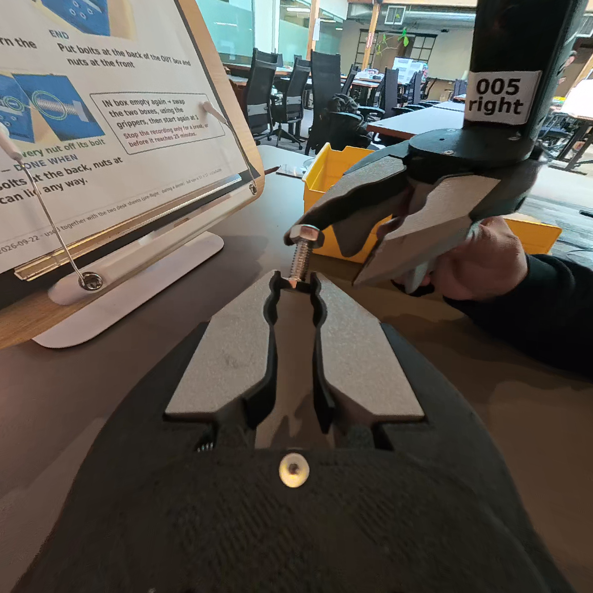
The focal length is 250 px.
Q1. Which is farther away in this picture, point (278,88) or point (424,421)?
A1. Point (278,88)

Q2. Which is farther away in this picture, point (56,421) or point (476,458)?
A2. Point (56,421)

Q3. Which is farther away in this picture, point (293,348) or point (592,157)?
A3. Point (592,157)

